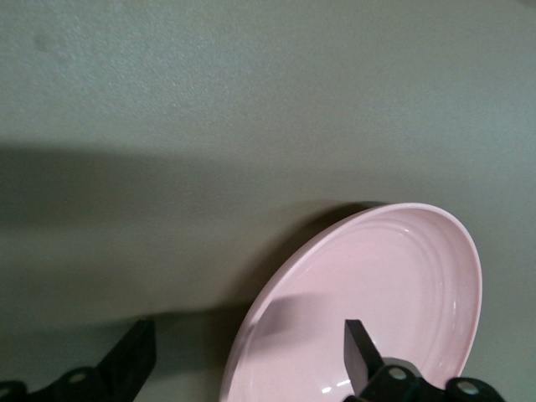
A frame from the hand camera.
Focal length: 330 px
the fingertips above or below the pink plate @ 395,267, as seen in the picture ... below
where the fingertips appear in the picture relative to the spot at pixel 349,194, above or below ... below
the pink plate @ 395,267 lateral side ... right
